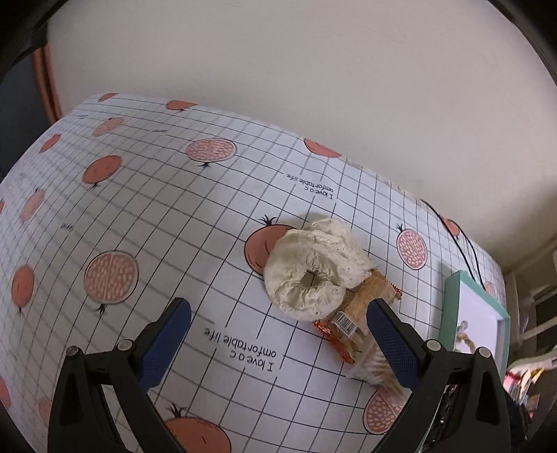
(1) The spot at pixel column 382, row 92 and the packet at column 351, row 313: which one is nearer to the camera? Reply in plain English.
Solution: It's the packet at column 351, row 313.
(2) The swabs at column 369, row 369 and the spot at pixel column 418, row 178: which one is nearer to the camera? Reply in plain English.
Solution: It's the swabs at column 369, row 369.
(3) The spot at pixel column 129, row 181 and the spot at pixel column 346, row 382: which one is nearer to the camera? Reply in plain English.
Solution: It's the spot at pixel column 346, row 382.
